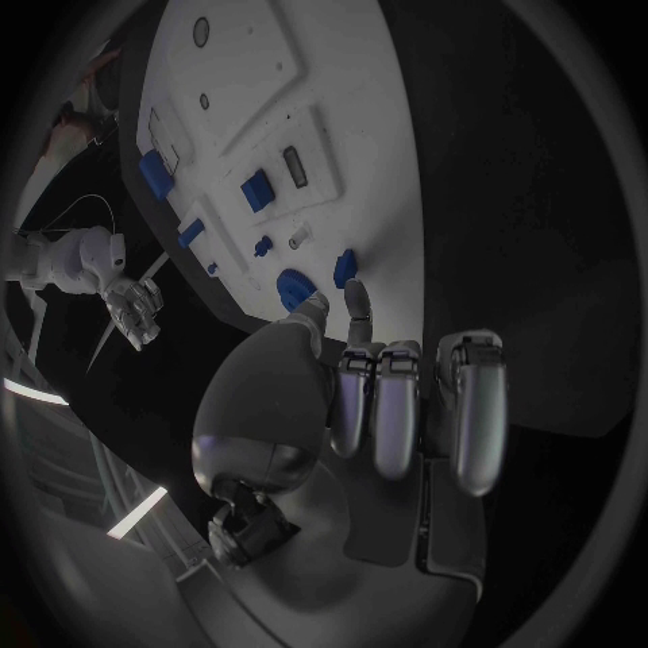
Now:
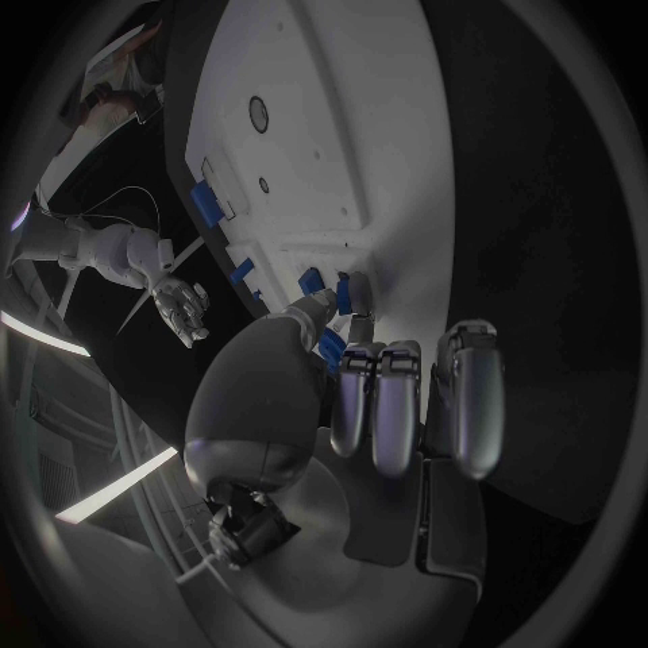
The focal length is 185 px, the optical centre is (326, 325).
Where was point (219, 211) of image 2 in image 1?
[166, 174]
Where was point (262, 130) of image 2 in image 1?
[203, 43]
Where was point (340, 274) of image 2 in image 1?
[286, 155]
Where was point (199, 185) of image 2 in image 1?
[146, 156]
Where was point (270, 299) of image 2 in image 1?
[225, 265]
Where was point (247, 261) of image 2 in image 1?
[196, 222]
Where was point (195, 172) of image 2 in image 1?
[145, 150]
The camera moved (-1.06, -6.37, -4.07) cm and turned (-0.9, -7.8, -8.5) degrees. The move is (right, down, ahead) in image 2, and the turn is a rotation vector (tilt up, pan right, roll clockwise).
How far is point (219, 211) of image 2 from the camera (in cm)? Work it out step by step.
Match in image 1: (166, 174)
Lens distortion: too large to triangulate
Depth ~ 24.6 cm
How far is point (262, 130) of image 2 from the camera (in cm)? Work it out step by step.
Match in image 1: (203, 43)
Lens distortion: too large to triangulate
Depth ~ 9.7 cm
